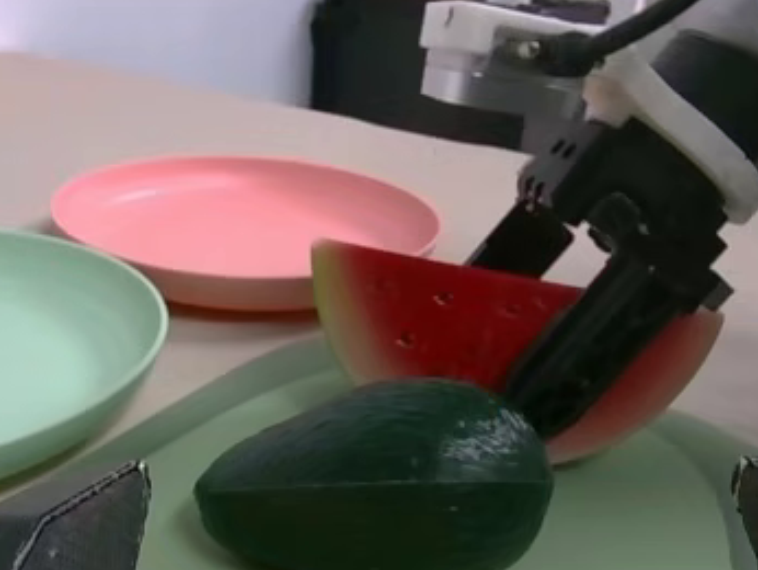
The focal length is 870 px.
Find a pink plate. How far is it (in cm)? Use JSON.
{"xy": [266, 211], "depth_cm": 49.5}
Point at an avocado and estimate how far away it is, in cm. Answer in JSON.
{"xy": [406, 487], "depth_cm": 20.5}
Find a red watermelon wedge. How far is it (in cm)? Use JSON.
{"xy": [402, 316], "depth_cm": 27.1}
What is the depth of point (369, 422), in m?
0.212
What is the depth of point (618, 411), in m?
0.272
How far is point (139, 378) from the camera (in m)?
0.282
